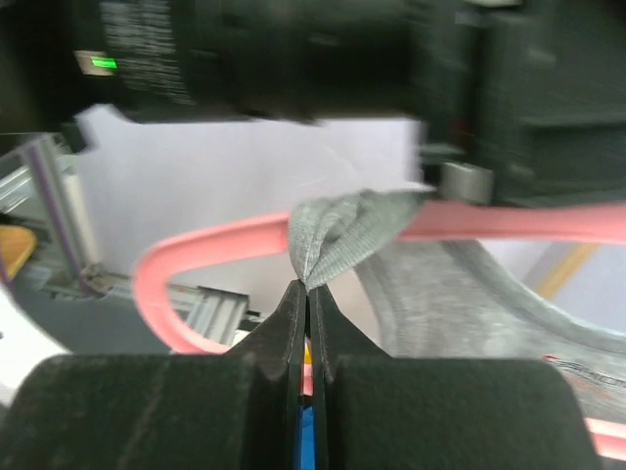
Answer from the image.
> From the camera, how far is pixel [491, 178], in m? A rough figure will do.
Approx. 0.10 meters
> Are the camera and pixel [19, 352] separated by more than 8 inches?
Yes
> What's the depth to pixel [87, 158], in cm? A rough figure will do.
Approx. 57 centimeters
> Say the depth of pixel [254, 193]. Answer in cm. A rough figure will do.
Approx. 57 centimeters
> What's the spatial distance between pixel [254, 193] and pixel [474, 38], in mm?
Approx. 499 millimeters
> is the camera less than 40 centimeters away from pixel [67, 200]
No
